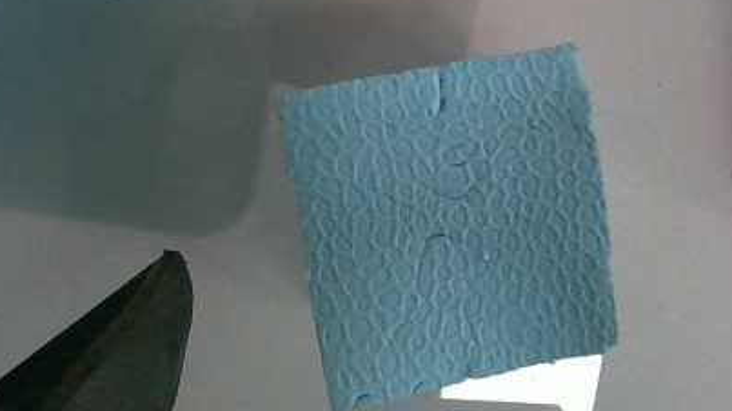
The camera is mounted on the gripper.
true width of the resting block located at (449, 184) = 5.5cm
